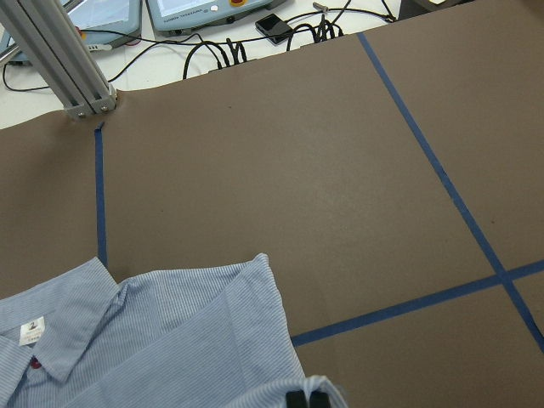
Prompt: Camera-to-surface at x=232, y=45 range, in centimetres? Round it. Leave out the unit.
Response: 70

Prompt: What's the distance from my viewpoint to the surface at x=346, y=303, in centimetres? Round it. Leave out the unit.
Response: 39

Prompt: What's the distance to the surface at x=407, y=390 from the camera position, in centimetres? Round it. Leave out the unit.
Response: 34

Prompt: Find which of the surface at x=348, y=172 and the surface at x=171, y=114 lies farther from the camera.
Response: surface at x=171, y=114

Prompt: The surface at x=467, y=309 further away than the surface at x=509, y=163? Answer yes or no.
Response: No.

Prompt: What is the distance between the surface at x=346, y=303 and the surface at x=467, y=309, measured point to point, in centimetres? Round it. Leave out the unit.
Response: 11

